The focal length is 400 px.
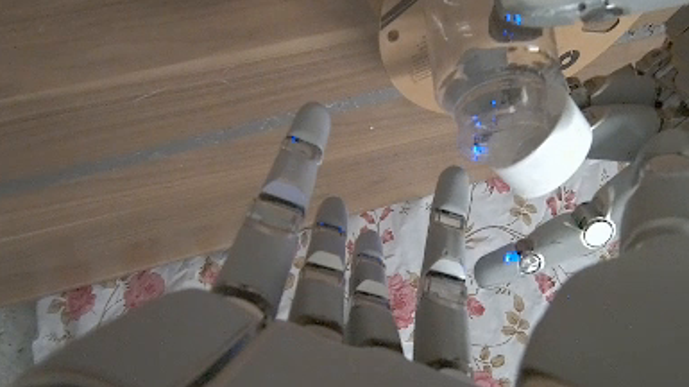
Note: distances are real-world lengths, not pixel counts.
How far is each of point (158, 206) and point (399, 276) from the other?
0.323 metres

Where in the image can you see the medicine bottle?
[476, 2]

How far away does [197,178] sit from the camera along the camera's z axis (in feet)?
1.545

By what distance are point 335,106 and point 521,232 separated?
375 millimetres

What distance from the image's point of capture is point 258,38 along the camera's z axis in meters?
0.328

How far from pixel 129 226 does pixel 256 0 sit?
0.336 m

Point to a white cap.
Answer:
(546, 146)

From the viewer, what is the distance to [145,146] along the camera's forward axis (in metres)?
0.409

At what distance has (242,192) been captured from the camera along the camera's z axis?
0.512m

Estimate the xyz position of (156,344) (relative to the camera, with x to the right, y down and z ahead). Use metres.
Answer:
(-0.028, 0.022, 0.066)

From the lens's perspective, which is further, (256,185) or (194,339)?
(256,185)

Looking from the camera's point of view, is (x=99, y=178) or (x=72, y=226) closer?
(x=99, y=178)

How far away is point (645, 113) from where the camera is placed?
155mm

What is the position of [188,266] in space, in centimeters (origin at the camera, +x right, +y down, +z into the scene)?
(-22.8, 10.7, 65.6)

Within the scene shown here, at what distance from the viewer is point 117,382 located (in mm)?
59

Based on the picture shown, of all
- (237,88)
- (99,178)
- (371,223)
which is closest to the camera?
(237,88)

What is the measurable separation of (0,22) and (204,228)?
312 millimetres

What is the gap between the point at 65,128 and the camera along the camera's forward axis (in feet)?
1.227

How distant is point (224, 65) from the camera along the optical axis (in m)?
0.345
